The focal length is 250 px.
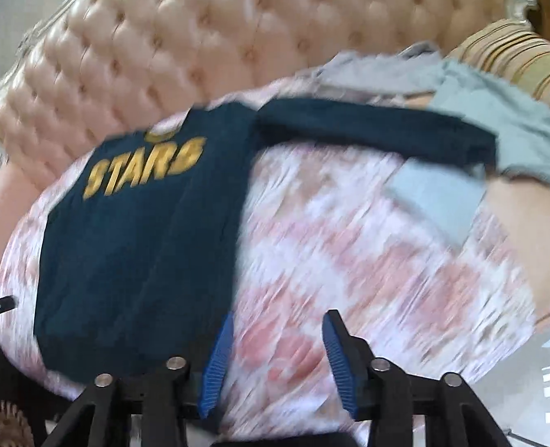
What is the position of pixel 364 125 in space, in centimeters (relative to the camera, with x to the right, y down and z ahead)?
(9.7, -10.9, 25.0)

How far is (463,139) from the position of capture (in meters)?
0.207

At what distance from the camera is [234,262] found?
0.660ft

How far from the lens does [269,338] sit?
159mm

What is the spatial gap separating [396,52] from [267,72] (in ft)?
1.018

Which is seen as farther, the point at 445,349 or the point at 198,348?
the point at 445,349

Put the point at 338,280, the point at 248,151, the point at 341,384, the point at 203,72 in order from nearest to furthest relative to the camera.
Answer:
1. the point at 341,384
2. the point at 338,280
3. the point at 248,151
4. the point at 203,72

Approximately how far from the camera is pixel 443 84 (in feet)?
0.879

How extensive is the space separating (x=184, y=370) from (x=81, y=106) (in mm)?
745

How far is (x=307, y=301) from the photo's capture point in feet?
0.545

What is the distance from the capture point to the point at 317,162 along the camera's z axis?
247mm

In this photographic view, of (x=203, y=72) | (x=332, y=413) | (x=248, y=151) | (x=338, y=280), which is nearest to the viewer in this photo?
(x=332, y=413)

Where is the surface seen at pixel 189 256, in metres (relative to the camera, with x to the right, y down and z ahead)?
(-0.075, 0.027, 0.209)

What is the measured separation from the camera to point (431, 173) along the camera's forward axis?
0.203m

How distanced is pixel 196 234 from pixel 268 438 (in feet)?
0.579

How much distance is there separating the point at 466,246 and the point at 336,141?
166 mm

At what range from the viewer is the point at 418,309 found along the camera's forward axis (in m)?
0.141

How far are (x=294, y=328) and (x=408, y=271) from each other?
0.291 feet

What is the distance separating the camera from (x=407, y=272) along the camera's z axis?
15.7 centimetres

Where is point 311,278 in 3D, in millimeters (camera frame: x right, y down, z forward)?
(26, 39, 175)

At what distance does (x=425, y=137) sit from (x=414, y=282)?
0.533 ft

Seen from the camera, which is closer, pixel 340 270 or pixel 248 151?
pixel 340 270

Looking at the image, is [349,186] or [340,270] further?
[349,186]
